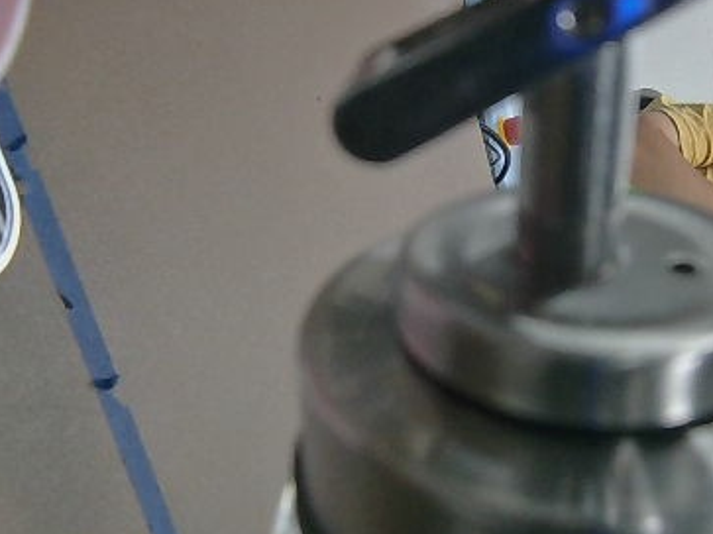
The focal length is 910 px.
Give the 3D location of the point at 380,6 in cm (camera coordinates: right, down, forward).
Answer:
(1.3, -14.7, 51.1)

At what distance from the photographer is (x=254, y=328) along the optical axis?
1.201ft

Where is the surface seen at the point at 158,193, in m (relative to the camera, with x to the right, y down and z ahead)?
(-0.069, -0.026, 0.327)

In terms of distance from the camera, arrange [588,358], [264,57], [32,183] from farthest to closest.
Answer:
1. [264,57]
2. [32,183]
3. [588,358]

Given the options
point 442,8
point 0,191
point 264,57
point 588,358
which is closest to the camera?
point 588,358

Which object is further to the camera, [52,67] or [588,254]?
[52,67]

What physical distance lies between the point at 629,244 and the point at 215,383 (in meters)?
0.214

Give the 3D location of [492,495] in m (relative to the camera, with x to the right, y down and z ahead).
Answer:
(0.019, 0.032, 0.128)

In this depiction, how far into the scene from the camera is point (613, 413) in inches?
5.13

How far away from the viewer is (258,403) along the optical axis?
36.2 cm

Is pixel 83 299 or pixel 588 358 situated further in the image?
pixel 83 299

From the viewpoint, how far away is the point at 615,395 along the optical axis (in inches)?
5.10

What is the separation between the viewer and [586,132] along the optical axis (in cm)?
13.6

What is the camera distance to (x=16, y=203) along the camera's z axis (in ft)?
0.810

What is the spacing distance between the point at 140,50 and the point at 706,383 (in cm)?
25.3

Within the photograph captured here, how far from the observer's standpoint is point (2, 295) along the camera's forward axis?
0.866 feet

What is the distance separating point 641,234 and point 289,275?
24.8 cm

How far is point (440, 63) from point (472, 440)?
2.19 inches

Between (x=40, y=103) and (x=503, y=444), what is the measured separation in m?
0.207

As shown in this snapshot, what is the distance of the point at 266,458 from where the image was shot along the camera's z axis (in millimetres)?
363

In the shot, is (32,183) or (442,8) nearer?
(32,183)

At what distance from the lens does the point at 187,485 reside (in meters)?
0.321

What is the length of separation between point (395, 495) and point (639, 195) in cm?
8.1
